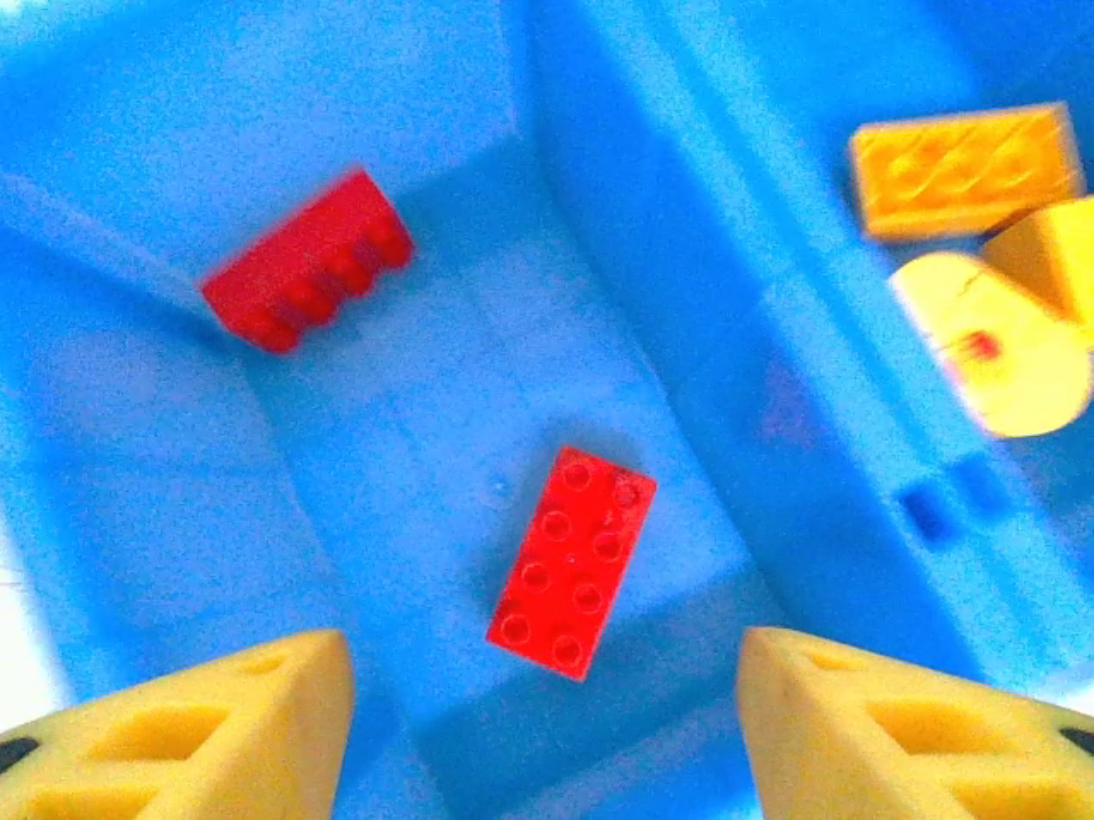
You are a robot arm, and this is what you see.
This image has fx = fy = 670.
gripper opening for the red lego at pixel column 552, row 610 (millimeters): 31
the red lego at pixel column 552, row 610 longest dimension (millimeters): 62
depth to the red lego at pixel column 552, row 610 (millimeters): 199
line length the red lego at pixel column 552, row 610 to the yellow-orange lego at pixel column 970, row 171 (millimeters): 190
